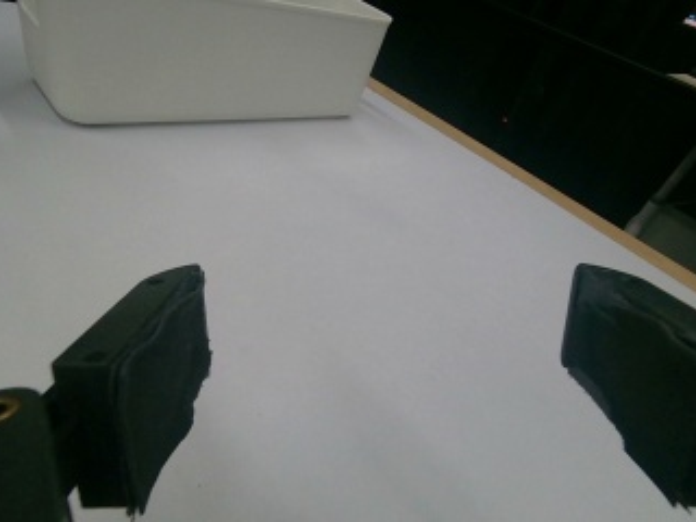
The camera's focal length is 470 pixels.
Question: Looking at this photo, what's the depth of the white bin at column 199, row 57? A rough figure will do.
Answer: Maybe 32 centimeters.

Question: Next: the surface at column 359, row 453 or the surface at column 453, row 322, which is closer to the camera?
Answer: The surface at column 359, row 453 sits closer.

Question: Does the surface at column 53, row 70 or the surface at column 560, row 414 sit farther from the camera?
Answer: Farther: the surface at column 53, row 70

Question: Of the surface at column 631, row 140 and the surface at column 412, row 462, is the latter farther from the camera? (Y/N)
Answer: N

Question: Compute the depth of the surface at column 383, row 283 in camera coordinates. A rough figure will do.
Answer: Somewhere near 27 centimeters.

Question: Distance from the white bin at column 199, row 57 to the surface at column 412, row 462? A rough figure will do.
Answer: 29 centimeters or so.

